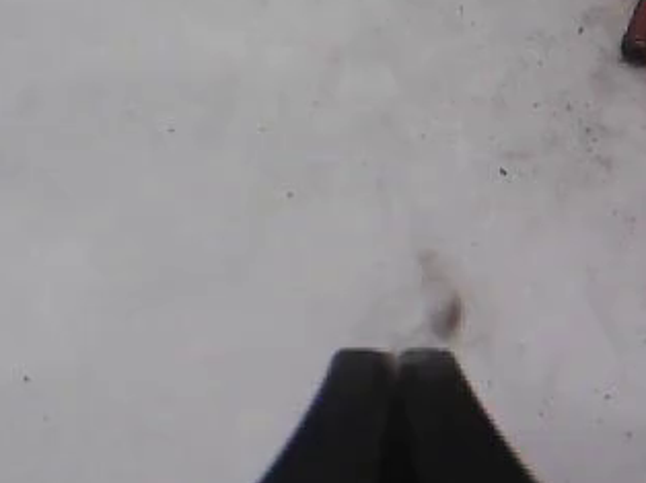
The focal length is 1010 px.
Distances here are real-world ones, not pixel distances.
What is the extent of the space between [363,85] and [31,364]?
0.097 metres

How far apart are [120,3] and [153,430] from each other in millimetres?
108

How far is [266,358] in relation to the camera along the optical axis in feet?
0.667

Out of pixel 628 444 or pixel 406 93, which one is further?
pixel 406 93

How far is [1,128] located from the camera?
22.5 centimetres

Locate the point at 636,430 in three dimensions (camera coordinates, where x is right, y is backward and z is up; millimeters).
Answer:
(62, -203, -37)

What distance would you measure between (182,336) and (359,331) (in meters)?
0.035

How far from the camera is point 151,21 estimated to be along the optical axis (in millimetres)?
244

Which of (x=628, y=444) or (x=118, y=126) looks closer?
(x=628, y=444)

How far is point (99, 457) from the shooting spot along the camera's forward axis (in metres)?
0.191

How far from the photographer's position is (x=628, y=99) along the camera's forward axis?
246 mm

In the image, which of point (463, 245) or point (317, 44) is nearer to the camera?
point (463, 245)

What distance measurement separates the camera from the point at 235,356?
0.666ft

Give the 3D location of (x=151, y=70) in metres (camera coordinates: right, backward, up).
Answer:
(-0.040, -0.237, 0.040)

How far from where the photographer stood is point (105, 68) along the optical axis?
236 mm

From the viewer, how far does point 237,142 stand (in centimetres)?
22.9

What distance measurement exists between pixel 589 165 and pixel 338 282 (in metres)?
0.068

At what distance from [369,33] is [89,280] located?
9.2cm

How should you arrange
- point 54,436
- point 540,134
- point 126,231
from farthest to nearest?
point 540,134
point 126,231
point 54,436

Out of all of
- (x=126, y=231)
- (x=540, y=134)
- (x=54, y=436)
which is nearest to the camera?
(x=54, y=436)

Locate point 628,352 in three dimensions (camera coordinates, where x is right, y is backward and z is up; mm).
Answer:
(63, -211, -23)

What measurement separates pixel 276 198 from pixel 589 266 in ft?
0.229

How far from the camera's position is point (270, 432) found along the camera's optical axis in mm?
196
